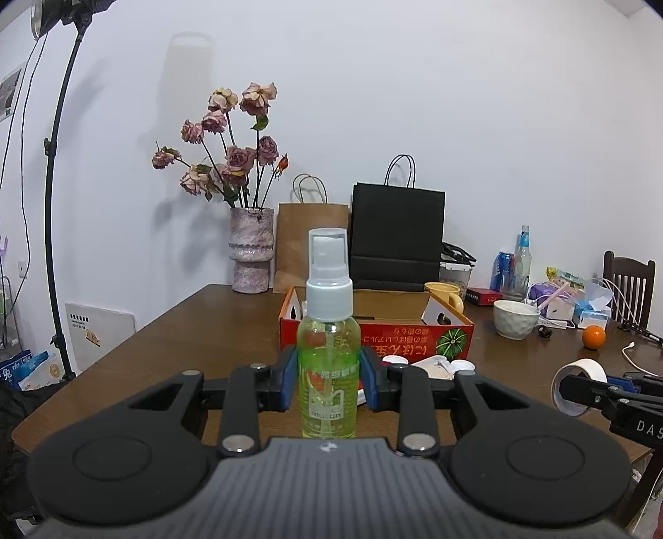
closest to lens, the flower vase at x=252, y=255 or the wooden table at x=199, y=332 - The wooden table.
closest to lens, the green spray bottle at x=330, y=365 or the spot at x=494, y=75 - The green spray bottle at x=330, y=365.
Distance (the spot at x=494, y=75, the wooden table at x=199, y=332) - 1.200 m.
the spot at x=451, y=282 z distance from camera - 0.862 m.
